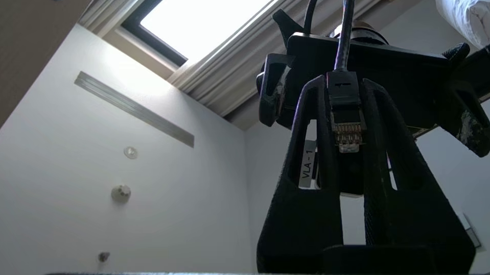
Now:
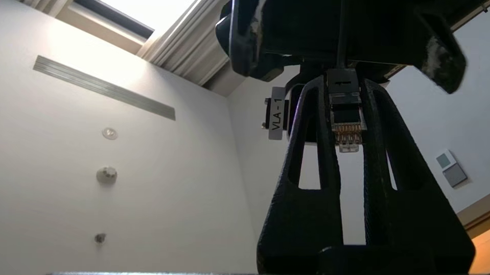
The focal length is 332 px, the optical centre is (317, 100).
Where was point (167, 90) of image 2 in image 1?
[190, 117]
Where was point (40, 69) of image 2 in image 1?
[79, 84]
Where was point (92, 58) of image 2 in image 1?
[127, 79]
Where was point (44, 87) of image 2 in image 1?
[80, 101]
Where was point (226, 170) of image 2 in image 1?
[234, 204]
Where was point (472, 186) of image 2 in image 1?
[485, 255]
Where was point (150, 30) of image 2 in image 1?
[184, 59]
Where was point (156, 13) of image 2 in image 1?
[192, 44]
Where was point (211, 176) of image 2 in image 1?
[219, 208]
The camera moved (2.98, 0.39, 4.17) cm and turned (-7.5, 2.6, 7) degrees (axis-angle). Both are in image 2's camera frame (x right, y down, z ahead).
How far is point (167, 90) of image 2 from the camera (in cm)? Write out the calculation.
Match in image 1: (190, 117)
Lens distortion: small
Corrected for the turn = (190, 117) rotated by (7.5, -2.6, -7) degrees = (173, 90)
Shift in x = 173 - 167 = 6 px, too small to triangulate
Depth by eye ~ 242.8 cm
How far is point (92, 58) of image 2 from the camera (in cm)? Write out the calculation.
Match in image 1: (127, 79)
Lens distortion: small
Corrected for the turn = (127, 79) rotated by (7.5, -2.6, -7) degrees = (100, 59)
Shift in x = 100 - 92 = 8 px, too small to triangulate
Depth by eye ~ 208.1 cm
